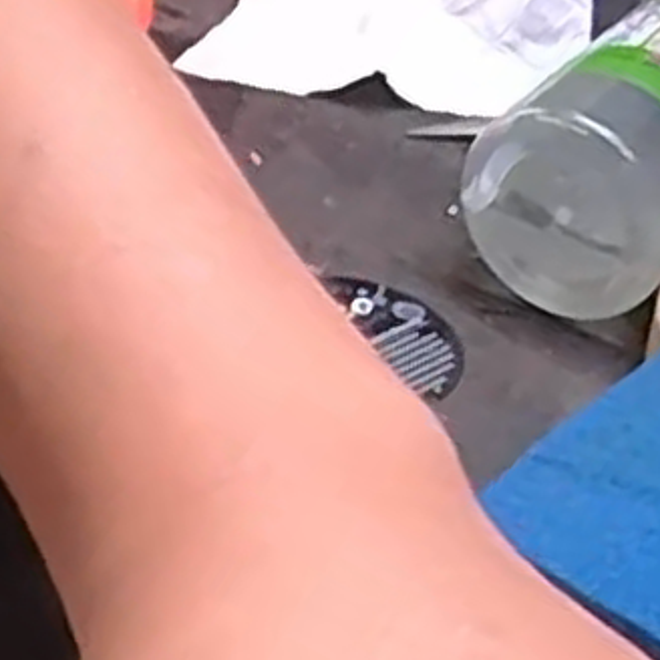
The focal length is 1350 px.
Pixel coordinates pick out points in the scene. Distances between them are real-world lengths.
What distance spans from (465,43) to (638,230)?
15.9 cm

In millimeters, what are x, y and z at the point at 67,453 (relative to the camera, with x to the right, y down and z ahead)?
(-39, 18, 198)

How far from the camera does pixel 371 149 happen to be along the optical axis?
18.91 inches

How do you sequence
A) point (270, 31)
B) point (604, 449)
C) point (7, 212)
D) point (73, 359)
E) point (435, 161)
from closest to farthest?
1. point (73, 359)
2. point (7, 212)
3. point (604, 449)
4. point (435, 161)
5. point (270, 31)

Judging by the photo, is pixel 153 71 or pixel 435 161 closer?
pixel 153 71

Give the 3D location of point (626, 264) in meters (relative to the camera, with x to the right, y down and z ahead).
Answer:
(0.081, -0.018, 0.368)

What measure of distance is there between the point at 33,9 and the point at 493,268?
0.171 metres

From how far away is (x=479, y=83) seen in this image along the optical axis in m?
0.489

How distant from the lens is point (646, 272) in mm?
366

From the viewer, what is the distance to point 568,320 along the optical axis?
0.387 m

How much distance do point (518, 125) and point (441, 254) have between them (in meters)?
0.063

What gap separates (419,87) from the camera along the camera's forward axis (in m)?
0.505

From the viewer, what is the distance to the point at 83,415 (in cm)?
19.7

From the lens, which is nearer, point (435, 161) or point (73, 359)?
point (73, 359)

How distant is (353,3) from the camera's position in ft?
1.750

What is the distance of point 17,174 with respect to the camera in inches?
9.27

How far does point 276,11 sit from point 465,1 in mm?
89

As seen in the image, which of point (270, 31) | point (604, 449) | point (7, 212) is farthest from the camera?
point (270, 31)

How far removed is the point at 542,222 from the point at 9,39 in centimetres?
17.2

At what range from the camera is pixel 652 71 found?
0.366 meters

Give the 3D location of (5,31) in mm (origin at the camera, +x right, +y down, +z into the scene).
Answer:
(-63, -58, 265)

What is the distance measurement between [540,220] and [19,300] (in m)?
0.199
